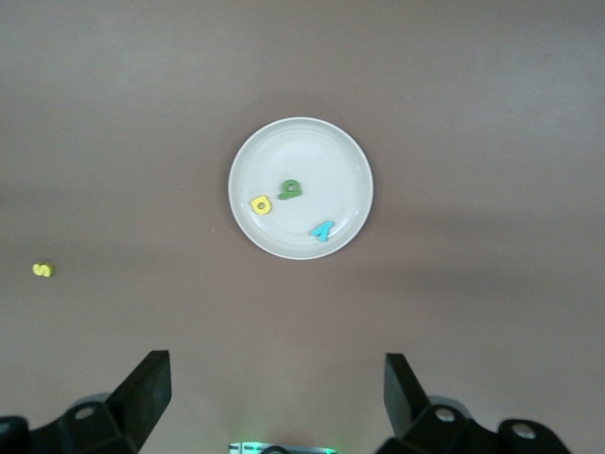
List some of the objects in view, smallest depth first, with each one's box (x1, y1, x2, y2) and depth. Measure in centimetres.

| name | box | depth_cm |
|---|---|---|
| white plate | [229, 117, 373, 260] | 51.4 |
| yellow letter | [250, 195, 271, 215] | 52.8 |

